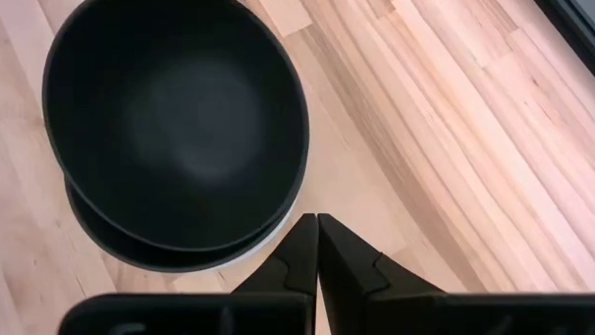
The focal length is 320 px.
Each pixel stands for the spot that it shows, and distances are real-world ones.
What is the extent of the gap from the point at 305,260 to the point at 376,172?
0.935ft

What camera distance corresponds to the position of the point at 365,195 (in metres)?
0.337

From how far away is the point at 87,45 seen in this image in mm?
180

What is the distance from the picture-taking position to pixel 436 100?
1.192 ft

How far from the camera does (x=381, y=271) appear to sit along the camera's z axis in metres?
0.067

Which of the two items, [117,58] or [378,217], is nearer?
[117,58]

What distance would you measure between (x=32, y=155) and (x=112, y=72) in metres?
0.224

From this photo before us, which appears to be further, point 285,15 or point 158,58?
point 285,15

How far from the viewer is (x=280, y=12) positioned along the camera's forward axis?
0.380 metres

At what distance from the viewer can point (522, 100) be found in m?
0.369

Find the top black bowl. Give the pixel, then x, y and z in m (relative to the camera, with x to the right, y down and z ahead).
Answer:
(176, 121), at (-0.083, -0.031, 0.216)

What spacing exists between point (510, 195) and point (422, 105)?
5.27 inches

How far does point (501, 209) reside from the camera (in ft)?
1.120

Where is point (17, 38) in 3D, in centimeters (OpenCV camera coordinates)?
(-32.5, -14.9, 36.1)

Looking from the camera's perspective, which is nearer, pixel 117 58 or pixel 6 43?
pixel 117 58

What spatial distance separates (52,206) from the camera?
323 millimetres

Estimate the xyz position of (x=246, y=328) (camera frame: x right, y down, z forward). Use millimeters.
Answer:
(-6, 18, 36)

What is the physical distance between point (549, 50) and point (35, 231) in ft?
1.994
